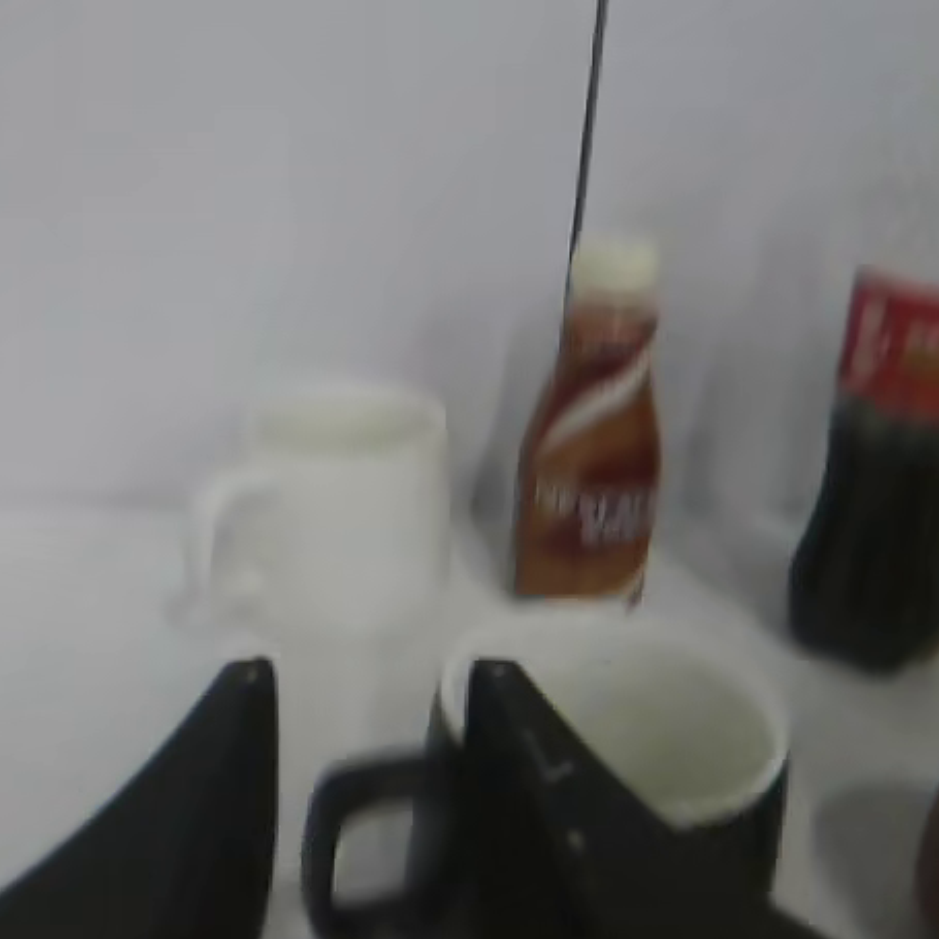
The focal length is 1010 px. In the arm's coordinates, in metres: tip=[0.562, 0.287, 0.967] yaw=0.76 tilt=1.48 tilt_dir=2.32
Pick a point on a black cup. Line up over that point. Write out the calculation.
Black cup: pixel (682, 727)
Spot straight below the gripper: below the picture
Offset right in the picture: about 0.087 m
Offset up in the picture: about 0.113 m
Picture right, in the arm's axes = (cos(yaw), sin(yaw)) = (cos(0.76), sin(0.76)) = (0.725, 0.689)
Picture up, in the arm's axes = (-sin(yaw), cos(yaw)) = (-0.689, 0.725)
Move = offset right * picture right + offset up * picture up = 0.087 * (0.725, 0.689) + 0.113 * (-0.689, 0.725) = (-0.015, 0.142) m
Target = tip + move = (0.562, 0.287) + (-0.015, 0.142) = (0.547, 0.429) m
Distance to move = sqrt((-0.015)^2 + 0.142^2) = 0.143 m
Lined up before the move (within 0.02 m)? 0.143 >= 0.02, so no
